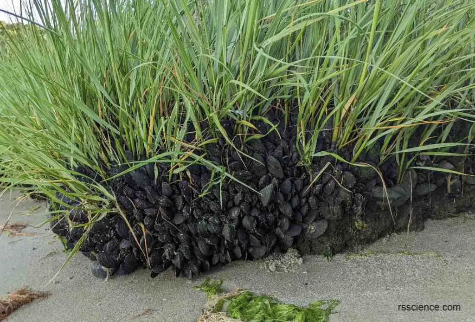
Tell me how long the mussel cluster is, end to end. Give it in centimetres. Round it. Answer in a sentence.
It's 68 cm long.
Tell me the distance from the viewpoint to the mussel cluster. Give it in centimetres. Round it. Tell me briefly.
143 cm, roughly.
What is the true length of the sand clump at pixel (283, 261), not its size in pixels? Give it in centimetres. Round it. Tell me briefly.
Looks like 10 cm.
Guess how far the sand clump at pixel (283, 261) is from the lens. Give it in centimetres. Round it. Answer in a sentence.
Its depth is about 147 cm.
